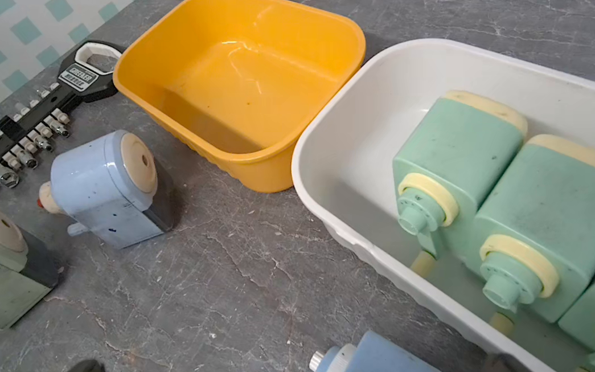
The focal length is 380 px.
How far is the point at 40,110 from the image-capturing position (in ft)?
1.572

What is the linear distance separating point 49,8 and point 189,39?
307mm

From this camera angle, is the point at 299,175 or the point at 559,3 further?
the point at 559,3

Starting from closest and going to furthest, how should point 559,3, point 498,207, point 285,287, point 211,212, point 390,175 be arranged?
point 498,207 → point 285,287 → point 390,175 → point 211,212 → point 559,3

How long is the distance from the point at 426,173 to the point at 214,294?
7.13 inches

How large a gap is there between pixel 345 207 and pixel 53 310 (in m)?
0.264

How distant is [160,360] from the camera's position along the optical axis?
28.2 centimetres

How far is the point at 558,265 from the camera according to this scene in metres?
0.179

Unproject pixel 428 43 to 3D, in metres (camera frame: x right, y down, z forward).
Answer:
(0.103, -0.105, 0.300)

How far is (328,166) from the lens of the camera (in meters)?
0.310

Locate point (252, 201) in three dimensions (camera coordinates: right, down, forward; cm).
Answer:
(-4.0, 1.2, 34.0)

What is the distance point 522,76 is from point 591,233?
12.9 cm

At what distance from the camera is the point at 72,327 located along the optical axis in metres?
0.316

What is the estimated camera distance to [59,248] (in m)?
0.367

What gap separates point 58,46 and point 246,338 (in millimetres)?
583

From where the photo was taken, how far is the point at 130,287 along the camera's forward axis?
32.3 centimetres

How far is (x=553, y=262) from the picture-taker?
0.593 feet

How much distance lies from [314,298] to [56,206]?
0.215 meters

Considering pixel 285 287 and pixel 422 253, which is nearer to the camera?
pixel 422 253

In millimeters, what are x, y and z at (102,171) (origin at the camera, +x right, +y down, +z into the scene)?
(-145, -11, 282)

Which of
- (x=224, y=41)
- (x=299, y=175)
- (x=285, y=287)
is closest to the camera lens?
(x=299, y=175)

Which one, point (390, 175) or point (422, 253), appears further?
point (390, 175)

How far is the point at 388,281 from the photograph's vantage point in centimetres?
27.2
